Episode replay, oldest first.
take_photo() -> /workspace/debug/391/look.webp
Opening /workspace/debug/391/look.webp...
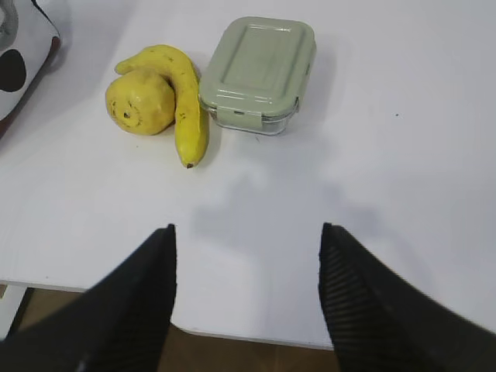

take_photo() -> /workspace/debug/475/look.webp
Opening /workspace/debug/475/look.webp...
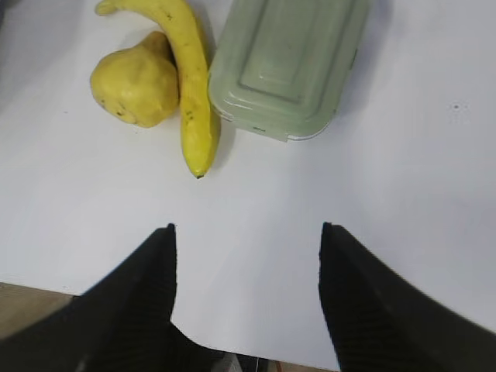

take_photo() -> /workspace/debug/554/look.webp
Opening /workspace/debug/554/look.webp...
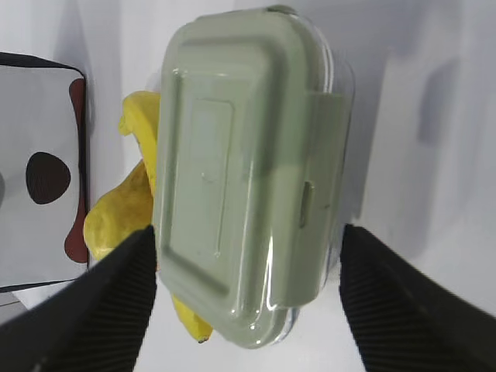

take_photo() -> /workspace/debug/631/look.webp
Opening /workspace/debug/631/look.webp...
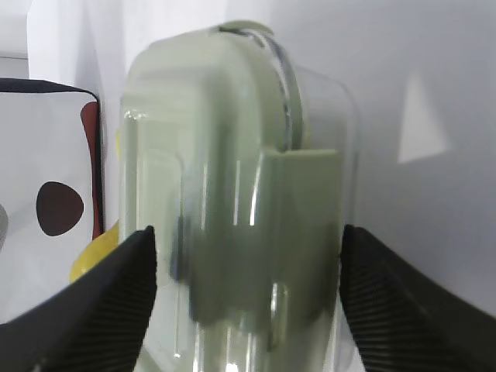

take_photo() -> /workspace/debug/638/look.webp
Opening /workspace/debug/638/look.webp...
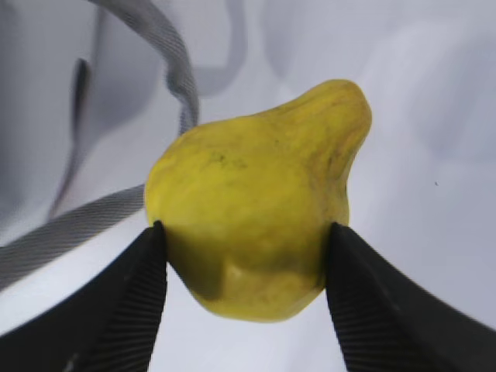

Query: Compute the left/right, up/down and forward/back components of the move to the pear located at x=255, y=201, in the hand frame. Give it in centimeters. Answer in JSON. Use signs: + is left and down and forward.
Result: {"left_cm": -0.3, "down_cm": -2.2, "forward_cm": -0.7}
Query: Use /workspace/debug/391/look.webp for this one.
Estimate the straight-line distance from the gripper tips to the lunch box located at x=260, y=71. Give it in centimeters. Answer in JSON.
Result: {"estimate_cm": 29.2}
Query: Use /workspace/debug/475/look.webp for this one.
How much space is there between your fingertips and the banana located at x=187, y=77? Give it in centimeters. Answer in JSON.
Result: {"estimate_cm": 23.2}
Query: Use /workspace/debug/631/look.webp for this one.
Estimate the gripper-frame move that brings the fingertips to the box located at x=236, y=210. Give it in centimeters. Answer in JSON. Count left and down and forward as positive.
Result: {"left_cm": 0.3, "down_cm": -2.6, "forward_cm": -1.8}
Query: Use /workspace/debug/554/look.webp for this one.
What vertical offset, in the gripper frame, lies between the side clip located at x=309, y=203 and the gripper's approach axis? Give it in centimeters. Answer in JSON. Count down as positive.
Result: {"down_cm": -0.3}
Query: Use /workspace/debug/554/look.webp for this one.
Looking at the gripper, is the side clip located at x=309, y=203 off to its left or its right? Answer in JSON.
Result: {"estimate": "right"}
